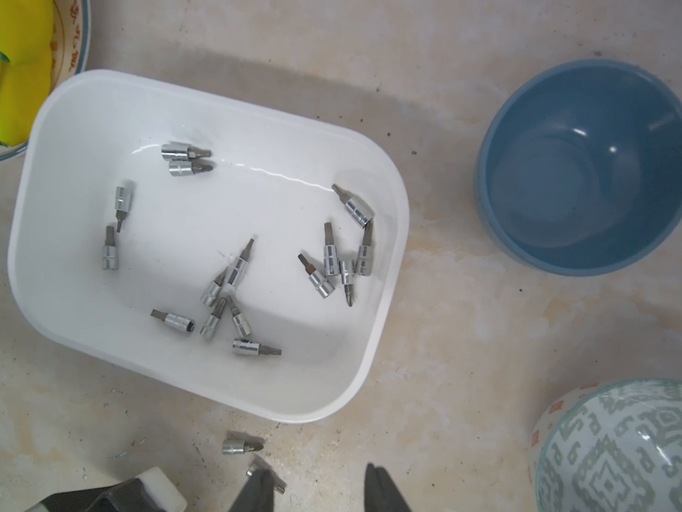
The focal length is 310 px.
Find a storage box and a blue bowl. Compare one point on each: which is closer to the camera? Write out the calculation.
Storage box: pixel (178, 226), depth ≈ 25.8 cm
Blue bowl: pixel (660, 145), depth ≈ 18.5 cm
Depths: 18.5 < 25.8
Closer: blue bowl
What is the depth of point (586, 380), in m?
0.22
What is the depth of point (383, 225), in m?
0.23
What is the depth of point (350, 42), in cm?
23.8
